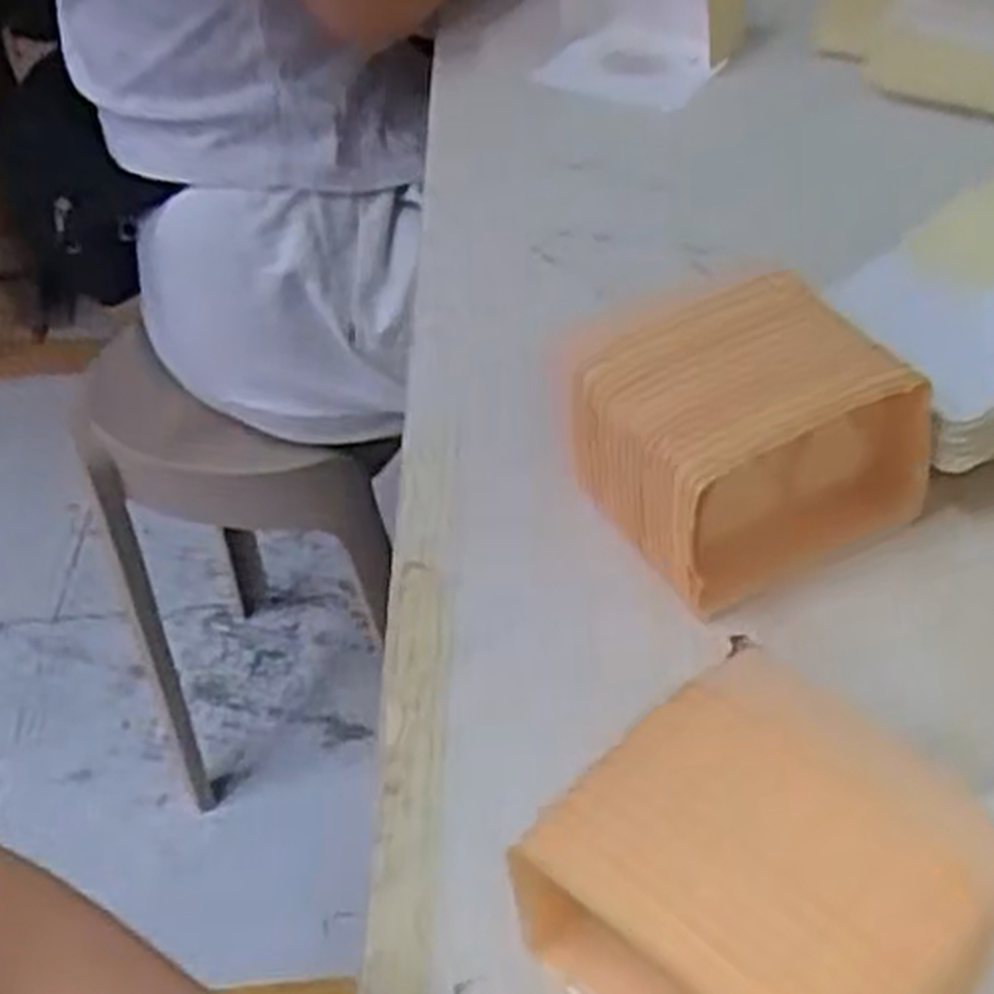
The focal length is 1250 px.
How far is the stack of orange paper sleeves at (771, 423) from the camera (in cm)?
43.8
